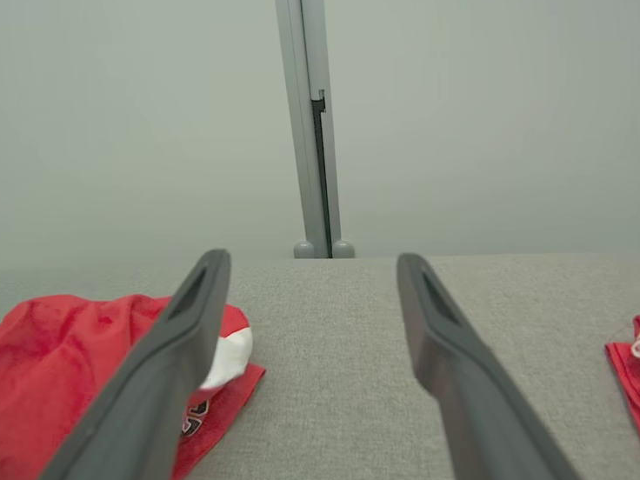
Prompt: What's the z-distance of the garment near (16, 385) from the camera? Reply in plain English.
Response: The depth at the garment near (16, 385) is 0.201 m.

Prompt: What's the z-distance of pixel (521, 120) from the camera? Reply in plain English.
Response: The depth at pixel (521, 120) is 0.613 m.

Prompt: What's the z-distance of pixel (319, 277) from the camera? Reply in plain English.
Response: The depth at pixel (319, 277) is 0.419 m.

Prompt: What's the z-distance of pixel (119, 441) from the camera? Reply in plain English.
Response: The depth at pixel (119, 441) is 0.061 m.

Prompt: What's the z-distance of pixel (141, 125) from the camera? Reply in plain English.
Response: The depth at pixel (141, 125) is 0.703 m.

Prompt: What's the z-distance of pixel (586, 318) from the camera? Reply in plain English.
Response: The depth at pixel (586, 318) is 0.324 m.

Prompt: What depth does the camera see pixel (293, 377) at? Reply in plain English.
Response: From the look of it, pixel (293, 377) is 0.288 m from the camera.

